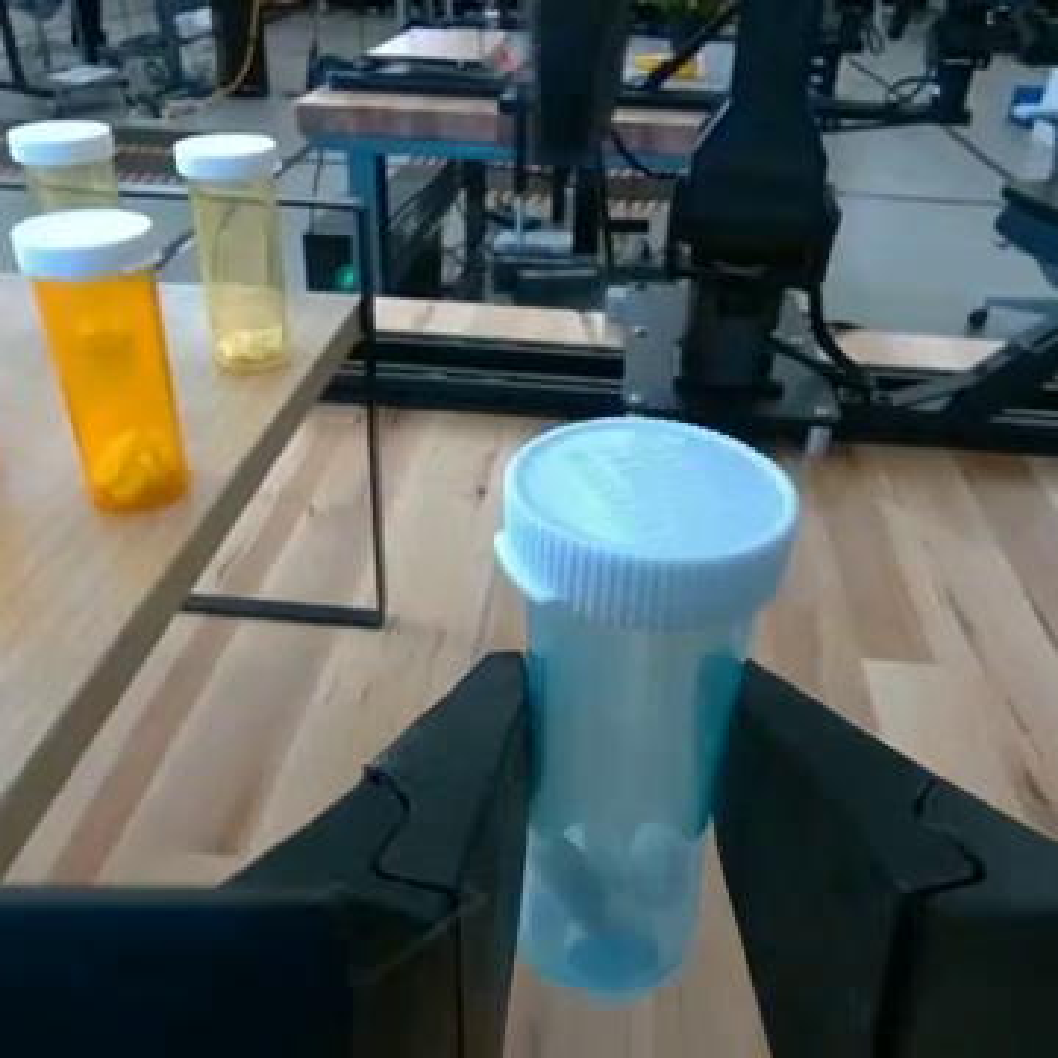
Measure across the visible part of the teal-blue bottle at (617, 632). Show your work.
Actual size ≈ 6.4 cm
Edge pixels: (530, 965), (672, 425)
Size in the image = √((672 - 530)² + (965 - 425)²) = 558 px
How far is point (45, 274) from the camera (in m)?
0.184
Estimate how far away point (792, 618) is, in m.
0.427
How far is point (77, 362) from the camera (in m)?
0.197
